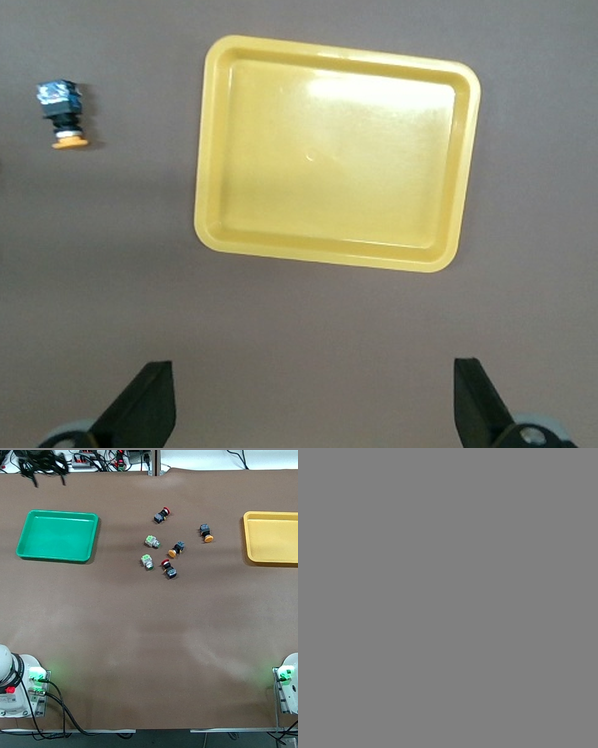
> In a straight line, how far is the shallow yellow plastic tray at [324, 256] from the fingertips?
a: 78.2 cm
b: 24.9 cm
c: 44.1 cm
c
